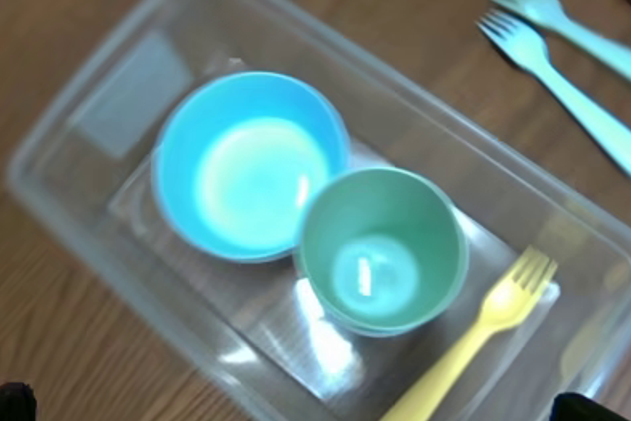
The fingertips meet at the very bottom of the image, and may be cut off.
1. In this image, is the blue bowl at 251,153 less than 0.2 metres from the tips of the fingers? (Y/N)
N
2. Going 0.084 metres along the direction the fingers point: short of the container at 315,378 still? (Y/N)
Y
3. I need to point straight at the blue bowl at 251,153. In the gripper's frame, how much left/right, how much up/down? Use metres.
0.030 metres left / 0.044 metres down
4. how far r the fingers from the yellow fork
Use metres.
0.267 metres
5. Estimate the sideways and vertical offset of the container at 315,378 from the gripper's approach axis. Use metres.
0.015 metres right / 0.172 metres down
